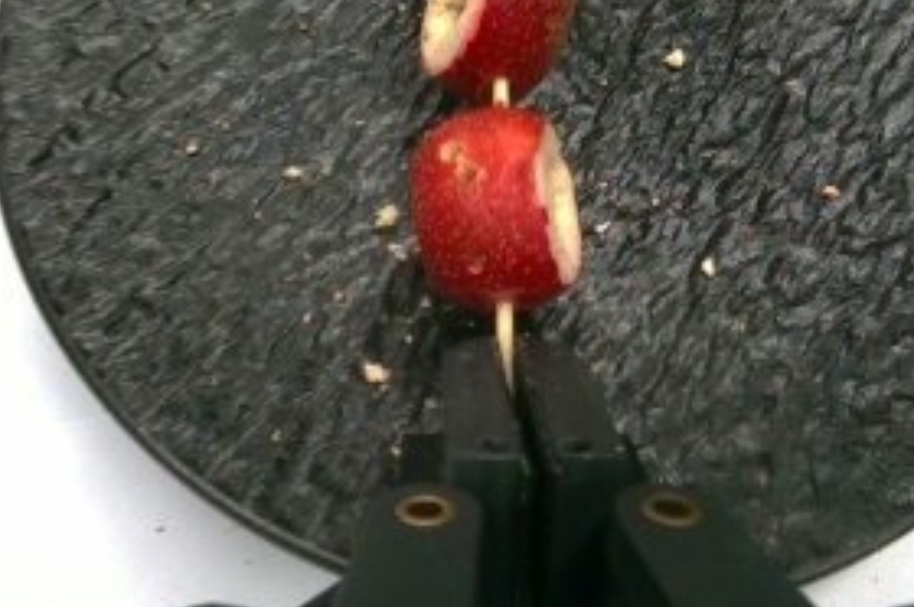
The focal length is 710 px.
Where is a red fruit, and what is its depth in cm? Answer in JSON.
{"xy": [494, 210], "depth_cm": 9.1}
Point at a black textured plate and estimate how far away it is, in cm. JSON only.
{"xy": [824, 376], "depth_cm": 12.4}
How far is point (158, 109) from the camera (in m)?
0.134
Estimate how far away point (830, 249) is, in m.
0.135
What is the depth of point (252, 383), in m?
0.118
